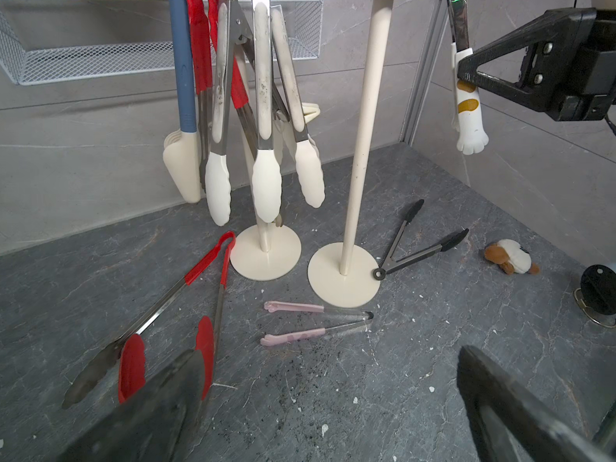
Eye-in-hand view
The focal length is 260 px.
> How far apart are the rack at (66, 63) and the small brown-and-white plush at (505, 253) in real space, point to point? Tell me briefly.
About 78.7 centimeters apart.
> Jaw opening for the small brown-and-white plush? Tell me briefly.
roughly 5.7 centimeters
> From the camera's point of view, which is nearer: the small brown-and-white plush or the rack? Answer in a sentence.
It looks like the rack is nearer.
